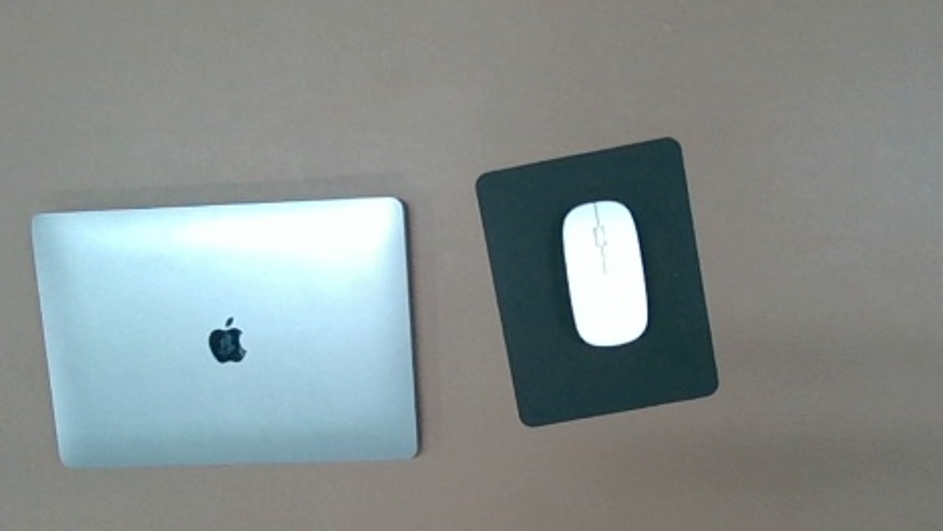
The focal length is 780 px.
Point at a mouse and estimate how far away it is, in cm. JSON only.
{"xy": [604, 272], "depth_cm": 59.8}
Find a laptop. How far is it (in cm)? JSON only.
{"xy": [228, 361], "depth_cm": 63.2}
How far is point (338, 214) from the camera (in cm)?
61.3
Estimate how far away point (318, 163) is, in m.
0.62
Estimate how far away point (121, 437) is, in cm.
64.5
